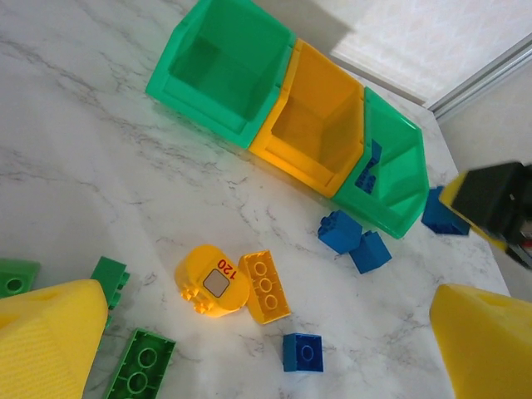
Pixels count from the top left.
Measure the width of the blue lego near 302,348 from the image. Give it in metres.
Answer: Something like 0.037 m.
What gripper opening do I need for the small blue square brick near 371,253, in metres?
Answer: Approximately 0.042 m.
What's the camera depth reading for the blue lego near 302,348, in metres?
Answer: Estimated at 0.295 m.
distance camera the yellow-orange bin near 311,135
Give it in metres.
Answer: Maybe 0.477 m.
